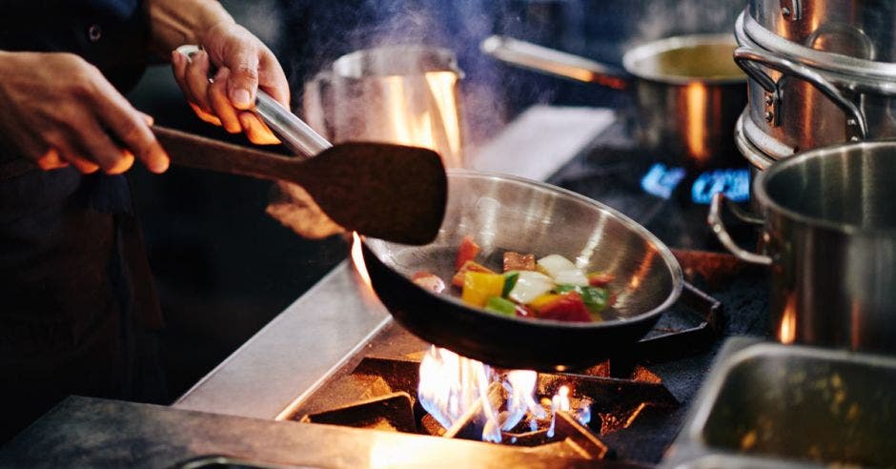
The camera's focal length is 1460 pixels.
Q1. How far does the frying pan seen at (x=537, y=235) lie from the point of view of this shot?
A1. About 134 centimeters.

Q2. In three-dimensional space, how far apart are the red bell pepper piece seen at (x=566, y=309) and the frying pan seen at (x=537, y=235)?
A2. About 17 centimeters.

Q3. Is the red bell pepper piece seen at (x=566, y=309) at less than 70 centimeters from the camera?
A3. No.

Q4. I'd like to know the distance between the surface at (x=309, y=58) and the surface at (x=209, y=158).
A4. About 81 centimeters.

